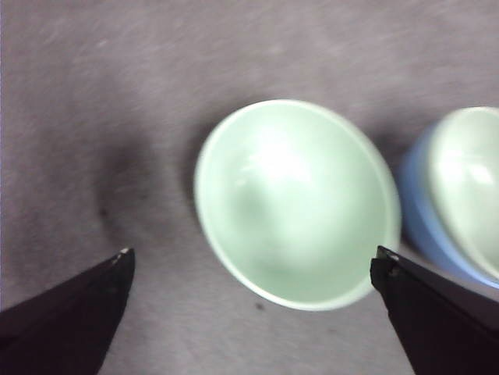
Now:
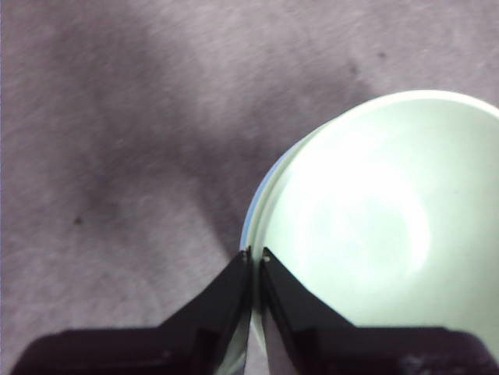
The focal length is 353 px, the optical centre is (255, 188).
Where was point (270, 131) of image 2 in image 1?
[396, 134]
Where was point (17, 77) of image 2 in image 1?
[259, 67]
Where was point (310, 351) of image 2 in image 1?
on the gripper
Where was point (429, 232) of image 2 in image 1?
out of view
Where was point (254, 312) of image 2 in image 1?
on the gripper
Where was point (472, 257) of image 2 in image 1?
out of view
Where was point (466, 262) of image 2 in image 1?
out of view
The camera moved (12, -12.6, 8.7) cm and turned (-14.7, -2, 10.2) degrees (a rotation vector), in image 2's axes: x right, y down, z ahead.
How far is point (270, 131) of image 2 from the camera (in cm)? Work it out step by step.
Match in image 1: (396, 134)
Lens distortion: small
Corrected for the turn = (396, 134) rotated by (14.7, 2, -10.2) degrees = (402, 5)
Disparity in x = 402 - 270 = 132 px
Pixels from centre = 402 - 255 = 147 px
Depth = (focal length * move right - pixels from centre * move ahead) / disparity = (353 * 12 - 147 * 8.7) / 132 = (4236 - 1278.9) / 132 = 2957.1 / 132 = 22.4 cm
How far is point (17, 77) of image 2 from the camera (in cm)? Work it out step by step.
Match in image 1: (259, 67)
Lens distortion: small
Corrected for the turn = (259, 67) rotated by (14.7, 2, -10.2) degrees = (239, -46)
Disparity in x = 239 - 17 = 222 px
Pixels from centre = 239 - 255 = -16 px
Depth = (focal length * move right - pixels from centre * move ahead) / disparity = (353 * 12 - (-16) * 8.7) / 222 = (4236 - (-139.2)) / 222 = 4375.2 / 222 = 19.7 cm
